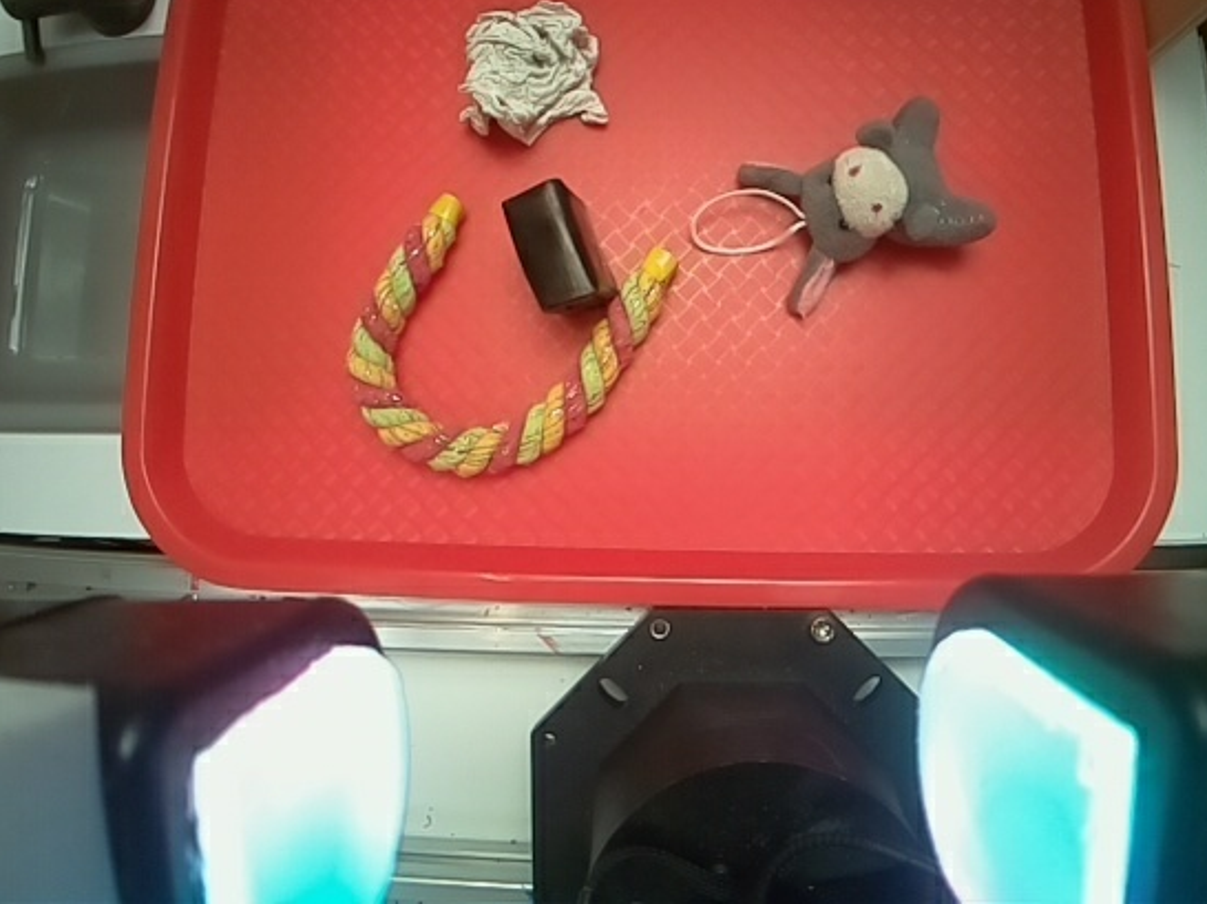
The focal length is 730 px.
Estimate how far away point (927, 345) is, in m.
0.29
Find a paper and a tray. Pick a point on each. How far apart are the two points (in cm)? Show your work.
Paper: pixel (533, 67), depth ≈ 28.0 cm
Tray: pixel (936, 485), depth ≈ 28.2 cm
Gap across the image ≈ 22.5 cm
Depth gap = 28.2 - 28.0 = 0.2 cm
Distance = √(gap across the image² + depth gap²) = √(22.5² + 0.2²) = 22.5 cm
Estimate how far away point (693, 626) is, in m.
0.27
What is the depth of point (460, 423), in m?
0.29
